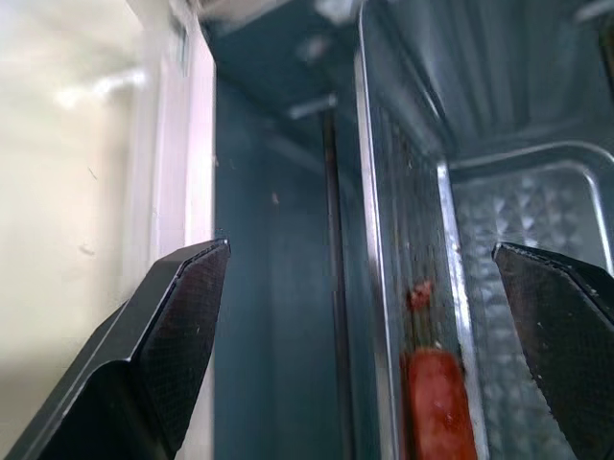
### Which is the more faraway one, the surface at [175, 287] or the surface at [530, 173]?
The surface at [530, 173].

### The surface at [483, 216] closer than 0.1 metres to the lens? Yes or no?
No.

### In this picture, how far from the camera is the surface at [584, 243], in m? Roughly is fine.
0.25 metres.

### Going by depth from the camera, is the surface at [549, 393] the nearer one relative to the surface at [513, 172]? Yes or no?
Yes.

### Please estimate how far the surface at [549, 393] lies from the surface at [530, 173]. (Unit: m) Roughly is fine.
0.24 metres.

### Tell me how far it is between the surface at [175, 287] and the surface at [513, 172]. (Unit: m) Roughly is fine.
0.28 metres.

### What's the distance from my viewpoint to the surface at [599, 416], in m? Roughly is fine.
0.06 metres.

